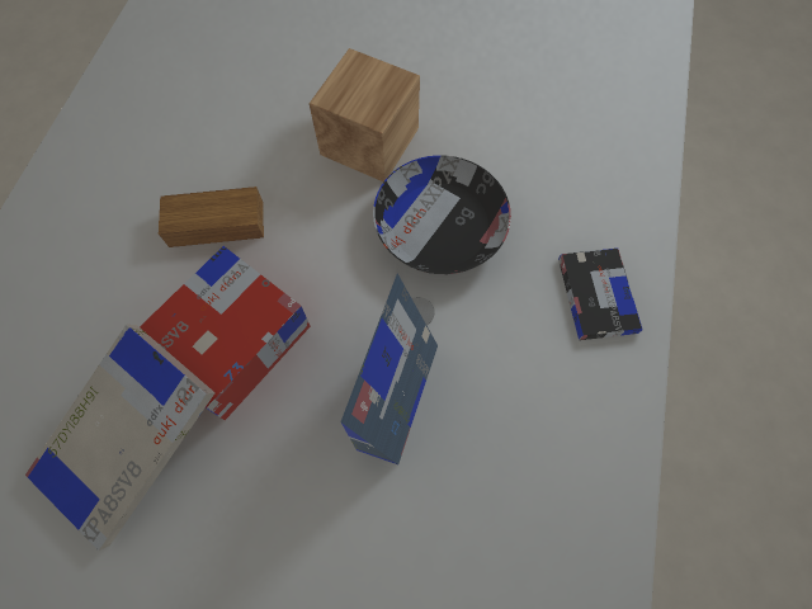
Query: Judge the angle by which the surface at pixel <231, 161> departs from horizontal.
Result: 0 deg
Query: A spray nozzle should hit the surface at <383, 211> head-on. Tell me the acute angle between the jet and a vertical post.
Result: 52 deg
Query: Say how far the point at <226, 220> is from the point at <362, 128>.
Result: 11.8cm
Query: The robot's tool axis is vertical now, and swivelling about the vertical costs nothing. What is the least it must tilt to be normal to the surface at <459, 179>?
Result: 46 deg
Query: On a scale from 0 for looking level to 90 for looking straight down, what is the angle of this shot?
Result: 68 deg
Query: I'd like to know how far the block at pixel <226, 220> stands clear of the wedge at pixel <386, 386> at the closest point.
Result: 12.8cm
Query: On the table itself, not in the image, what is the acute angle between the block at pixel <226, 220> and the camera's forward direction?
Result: 83 deg
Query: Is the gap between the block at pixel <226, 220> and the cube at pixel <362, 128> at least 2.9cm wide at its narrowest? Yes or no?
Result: yes
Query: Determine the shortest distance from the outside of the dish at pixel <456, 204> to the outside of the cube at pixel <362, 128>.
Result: 0.9cm
